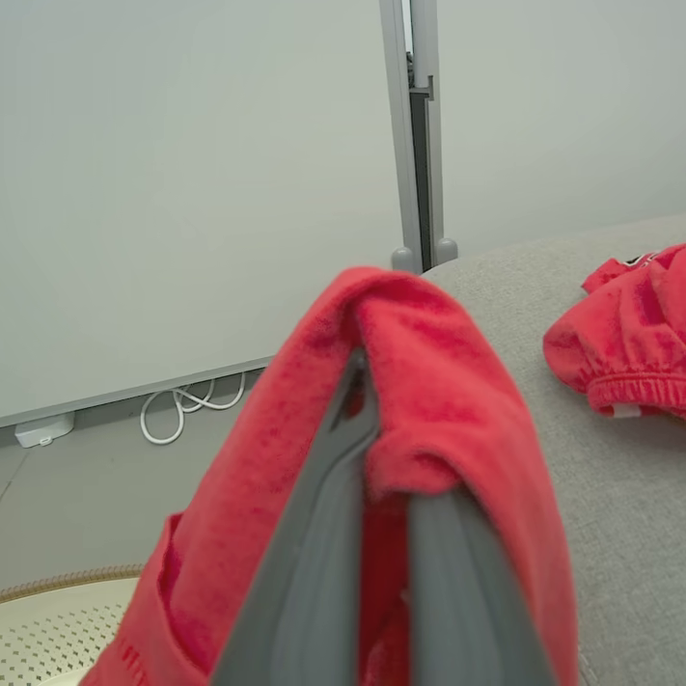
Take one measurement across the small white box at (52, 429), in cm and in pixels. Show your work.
True size ≈ 9.8 cm
Opposite edges: (17, 438), (72, 425)
Apparent size = √((72 - 17)² + (438 - 425)²) = 57 px
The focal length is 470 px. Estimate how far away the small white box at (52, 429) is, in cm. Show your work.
Distance = focal length × true size / apparent size = 470 × 9.8 / 57 = 80.8 cm
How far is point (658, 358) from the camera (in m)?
0.231
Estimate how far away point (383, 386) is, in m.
0.075
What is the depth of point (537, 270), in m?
0.457
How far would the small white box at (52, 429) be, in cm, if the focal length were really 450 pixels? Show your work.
Distance = focal length × true size / apparent size = 450 × 9.8 / 57 = 77.4 cm
